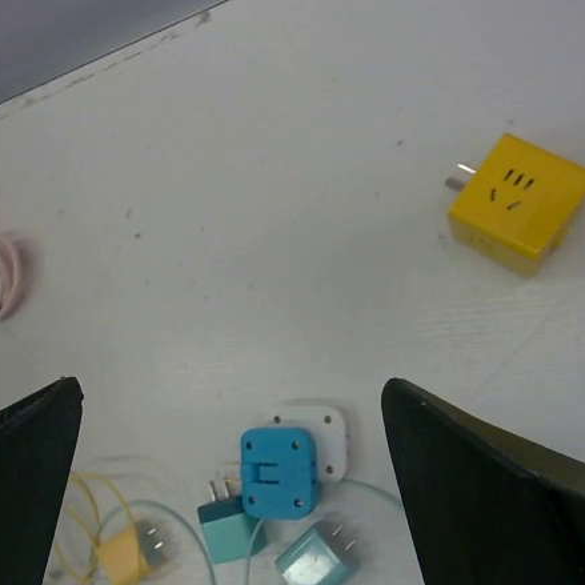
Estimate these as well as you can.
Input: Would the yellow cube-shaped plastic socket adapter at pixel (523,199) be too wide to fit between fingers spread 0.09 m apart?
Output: no
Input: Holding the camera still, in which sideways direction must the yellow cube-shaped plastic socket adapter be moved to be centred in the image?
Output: left
